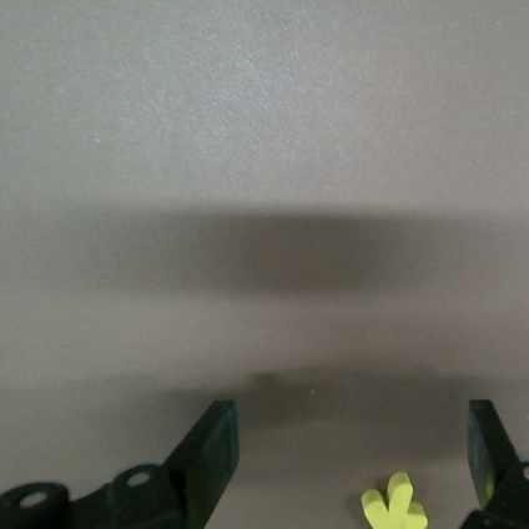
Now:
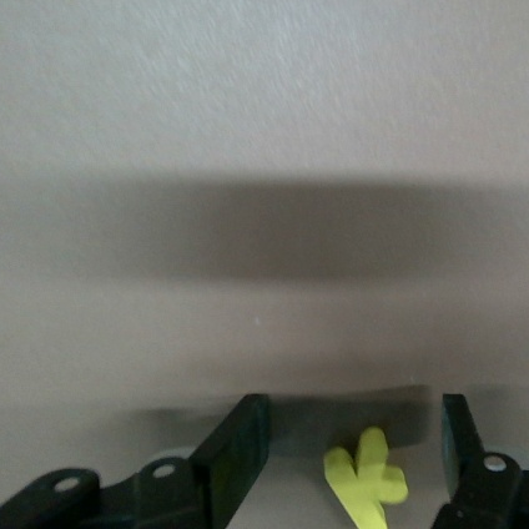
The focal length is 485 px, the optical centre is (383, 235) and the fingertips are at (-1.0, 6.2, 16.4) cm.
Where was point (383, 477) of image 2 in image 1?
[408, 512]
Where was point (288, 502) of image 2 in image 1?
out of view
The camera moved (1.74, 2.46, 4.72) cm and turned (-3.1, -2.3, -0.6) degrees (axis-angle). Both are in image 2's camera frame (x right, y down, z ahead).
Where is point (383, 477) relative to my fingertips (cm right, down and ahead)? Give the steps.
In image 1: (408, 512)
Lens distortion: small
Corrected for the turn = (408, 512) rotated by (3.1, 2.3, 0.6) degrees = (424, 479)
Parallax in x = 424 - 383 = 41 px
Pixels from centre = 424 - 383 = 41 px
Depth = (focal length × move right - pixels from centre × move ahead) / parallax = (485 × 1.74 - 41 × 4.72) / 41 = (843.9 - 193.52) / 41 = 650.38 / 41 = 15.9 cm
Right of the camera = (x - centre x) × depth / focal length = (383 - 383) × 15.9 / 485 = 0.0 cm
Down from the camera = (y - centre y) × depth / focal length = (477 - 235) × 15.9 / 485 = 7.9 cm
Offset = (right, down, depth) - fingertips = (0.0, 7.9, 15.9) - (-1.0, 6.2, 16.4) = (1.0, 1.7, -0.5) cm
Between the fingers? maybe
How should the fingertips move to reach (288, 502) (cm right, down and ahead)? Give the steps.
In image 1: out of view, so can't triangulate
Depth by eye ≈ 15.8 cm
Right of the camera = (x - centre x) × depth / focal length = (288 - 383) × 15.8 / 485 = -3.1 cm
Down from the camera = (y - centre y) × depth / focal length = (502 - 235) × 15.8 / 485 = 8.7 cm
Offset = (right, down, depth) - fingertips = (-3.1, 8.7, 15.8) - (-1.0, 6.2, 16.4) = (-2.1, 2.5, -0.6) cm
Between the fingers? no
